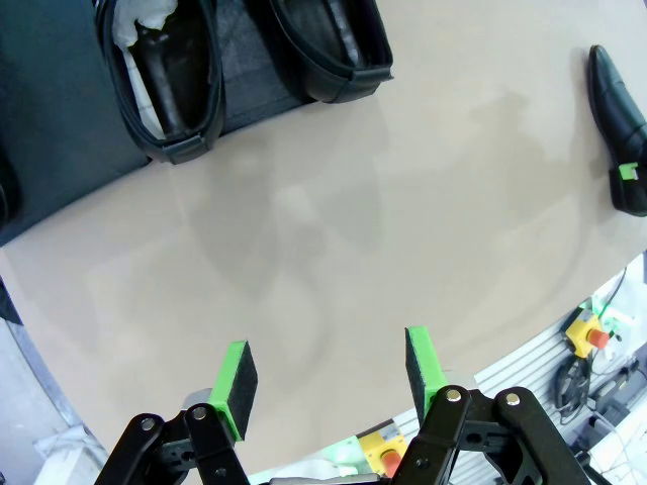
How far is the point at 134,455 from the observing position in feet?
0.25

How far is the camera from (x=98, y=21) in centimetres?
16.2

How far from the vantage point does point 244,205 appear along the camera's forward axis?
0.36 metres

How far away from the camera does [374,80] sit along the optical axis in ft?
0.69

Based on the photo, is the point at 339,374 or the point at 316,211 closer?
the point at 316,211

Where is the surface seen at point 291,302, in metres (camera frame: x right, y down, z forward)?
(-0.037, 0.057, 0.385)

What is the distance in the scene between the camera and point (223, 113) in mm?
220

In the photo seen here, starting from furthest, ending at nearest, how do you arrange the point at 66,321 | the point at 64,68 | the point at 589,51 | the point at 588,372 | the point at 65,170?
the point at 588,372 > the point at 589,51 > the point at 66,321 > the point at 65,170 > the point at 64,68

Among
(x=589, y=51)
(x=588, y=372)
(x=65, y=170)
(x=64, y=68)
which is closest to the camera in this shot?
(x=64, y=68)

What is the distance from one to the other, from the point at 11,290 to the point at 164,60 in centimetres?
32.4

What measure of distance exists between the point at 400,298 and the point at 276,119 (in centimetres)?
23.8

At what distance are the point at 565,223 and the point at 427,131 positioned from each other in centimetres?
26.0

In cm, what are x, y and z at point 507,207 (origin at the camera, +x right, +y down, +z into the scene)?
(22.9, -5.2, 42.2)

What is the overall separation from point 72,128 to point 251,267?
0.22 meters

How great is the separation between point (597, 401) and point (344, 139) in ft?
3.06

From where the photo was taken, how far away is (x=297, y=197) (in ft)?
1.20

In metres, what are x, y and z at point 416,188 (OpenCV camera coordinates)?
(0.098, -0.066, 0.391)

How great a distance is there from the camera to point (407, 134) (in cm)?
37.8

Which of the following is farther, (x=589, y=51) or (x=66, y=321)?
(x=589, y=51)

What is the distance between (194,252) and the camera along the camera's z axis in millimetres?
354

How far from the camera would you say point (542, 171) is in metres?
0.42

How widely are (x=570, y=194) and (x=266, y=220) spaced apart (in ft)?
1.39

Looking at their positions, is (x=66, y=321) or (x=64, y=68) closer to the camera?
(x=64, y=68)
